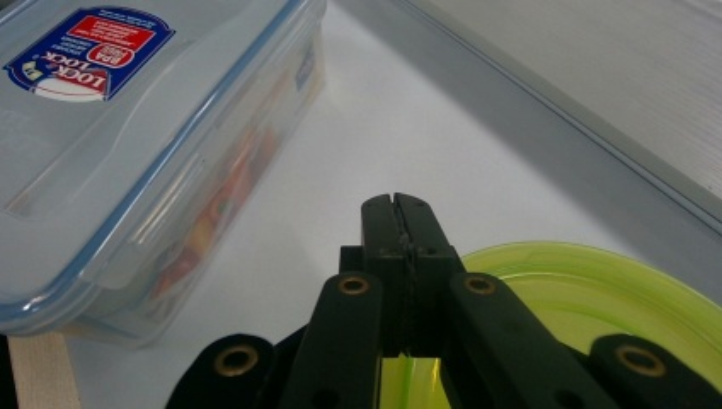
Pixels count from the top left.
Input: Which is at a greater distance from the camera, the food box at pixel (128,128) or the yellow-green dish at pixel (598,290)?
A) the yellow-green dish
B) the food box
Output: A
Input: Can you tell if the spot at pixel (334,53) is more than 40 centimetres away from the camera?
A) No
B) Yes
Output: A
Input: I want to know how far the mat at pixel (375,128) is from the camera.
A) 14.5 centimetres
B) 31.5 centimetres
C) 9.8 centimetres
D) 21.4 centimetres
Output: D
